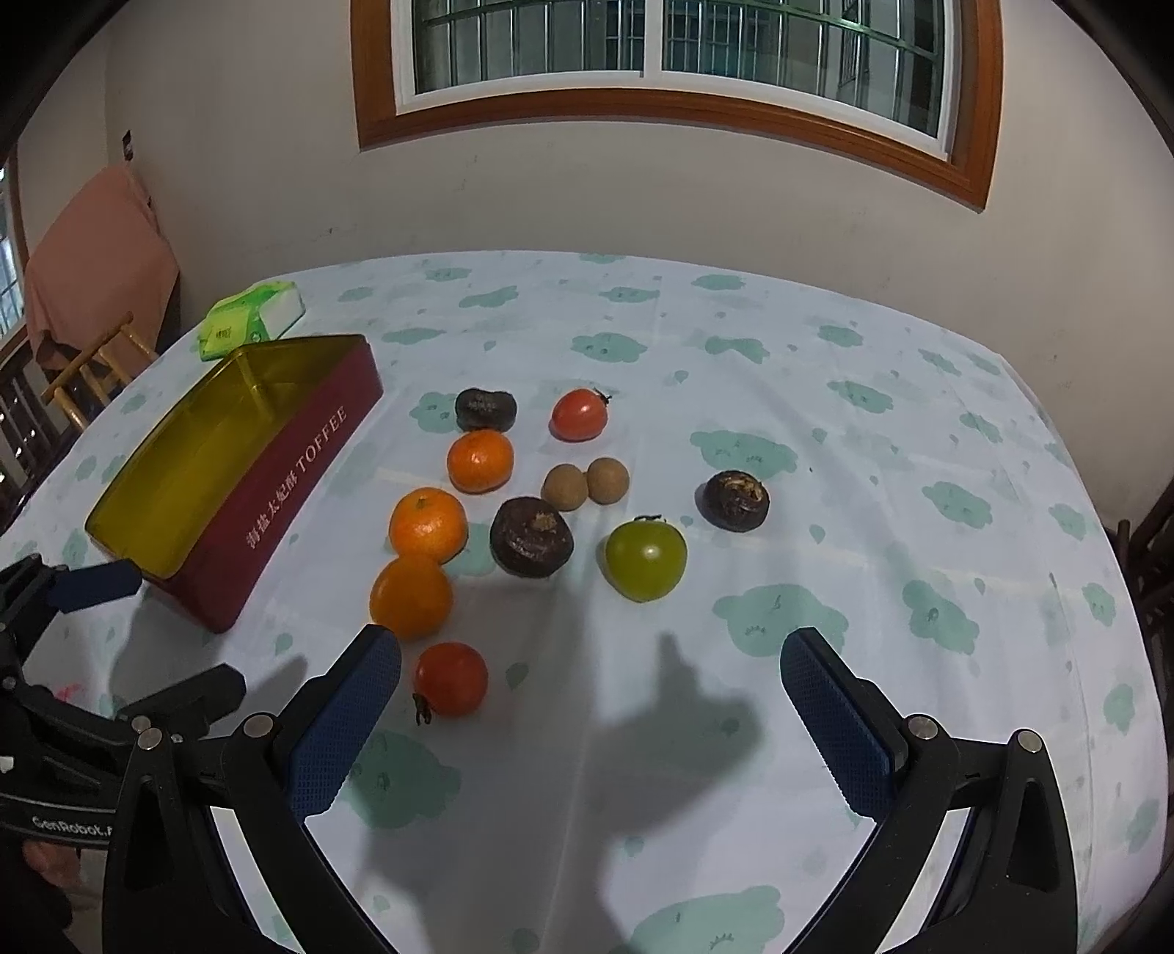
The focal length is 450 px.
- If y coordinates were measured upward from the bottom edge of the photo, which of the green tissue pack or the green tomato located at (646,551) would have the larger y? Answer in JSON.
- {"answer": "the green tissue pack"}
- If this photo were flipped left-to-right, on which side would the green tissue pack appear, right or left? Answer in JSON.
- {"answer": "right"}
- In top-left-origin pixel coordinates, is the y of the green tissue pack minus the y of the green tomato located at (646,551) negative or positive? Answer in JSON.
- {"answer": "negative"}
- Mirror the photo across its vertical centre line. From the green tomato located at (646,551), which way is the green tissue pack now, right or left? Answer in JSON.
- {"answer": "right"}
